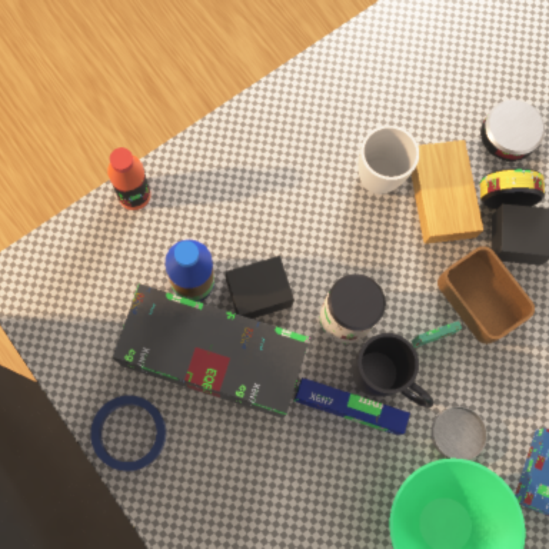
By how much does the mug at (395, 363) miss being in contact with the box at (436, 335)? approximately 27mm
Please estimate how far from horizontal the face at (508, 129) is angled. approximately 0°
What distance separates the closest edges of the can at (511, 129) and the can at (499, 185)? approximately 39mm
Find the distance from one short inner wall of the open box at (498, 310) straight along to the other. approximately 109mm
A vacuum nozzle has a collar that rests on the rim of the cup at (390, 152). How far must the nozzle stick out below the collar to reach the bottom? approximately 87mm
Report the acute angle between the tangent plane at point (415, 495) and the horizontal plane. approximately 52°
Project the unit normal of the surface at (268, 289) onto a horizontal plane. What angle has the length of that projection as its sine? approximately 0°
